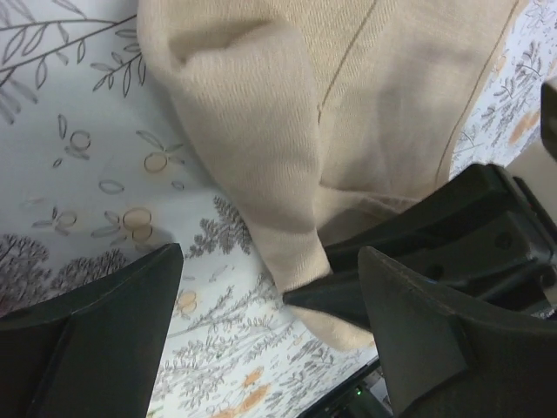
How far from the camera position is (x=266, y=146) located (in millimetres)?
122

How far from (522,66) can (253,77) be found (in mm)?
315

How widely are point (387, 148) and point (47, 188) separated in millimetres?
188

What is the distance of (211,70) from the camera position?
0.098 metres

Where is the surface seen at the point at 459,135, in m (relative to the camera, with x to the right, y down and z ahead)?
(0.161, -0.066, 0.290)

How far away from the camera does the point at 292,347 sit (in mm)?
293

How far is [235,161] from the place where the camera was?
0.124 m

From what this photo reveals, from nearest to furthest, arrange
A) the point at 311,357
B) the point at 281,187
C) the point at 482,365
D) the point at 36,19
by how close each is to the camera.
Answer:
the point at 482,365 → the point at 36,19 → the point at 281,187 → the point at 311,357

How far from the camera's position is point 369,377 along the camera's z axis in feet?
1.681

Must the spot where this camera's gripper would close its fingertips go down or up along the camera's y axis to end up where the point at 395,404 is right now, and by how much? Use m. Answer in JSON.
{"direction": "down", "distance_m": 0.041}

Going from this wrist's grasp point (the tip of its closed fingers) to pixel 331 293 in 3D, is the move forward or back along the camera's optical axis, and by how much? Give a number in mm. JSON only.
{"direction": "forward", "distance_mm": 35}

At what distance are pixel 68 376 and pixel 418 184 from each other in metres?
0.259

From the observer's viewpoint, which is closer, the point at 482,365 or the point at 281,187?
the point at 482,365

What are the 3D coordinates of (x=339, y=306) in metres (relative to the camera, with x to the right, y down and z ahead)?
(0.039, 0.053, 0.194)

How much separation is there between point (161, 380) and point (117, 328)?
13.0 centimetres

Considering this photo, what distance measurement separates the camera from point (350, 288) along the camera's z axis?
7.13 inches

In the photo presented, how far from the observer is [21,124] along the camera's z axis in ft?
0.309

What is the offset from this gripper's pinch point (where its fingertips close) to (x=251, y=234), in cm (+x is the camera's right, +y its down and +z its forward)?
(-0.9, -0.7, 2.2)

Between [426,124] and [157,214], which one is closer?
[157,214]

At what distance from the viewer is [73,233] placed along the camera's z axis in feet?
0.393

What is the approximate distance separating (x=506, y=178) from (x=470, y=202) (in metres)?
0.021

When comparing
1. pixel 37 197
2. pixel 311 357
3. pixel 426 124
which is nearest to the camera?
pixel 37 197

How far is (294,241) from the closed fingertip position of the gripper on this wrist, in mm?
19

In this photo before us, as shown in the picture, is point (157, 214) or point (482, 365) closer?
point (482, 365)

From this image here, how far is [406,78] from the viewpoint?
0.197m

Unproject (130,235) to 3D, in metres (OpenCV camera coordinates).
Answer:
(-0.056, 0.009, 0.135)

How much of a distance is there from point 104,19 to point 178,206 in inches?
2.80
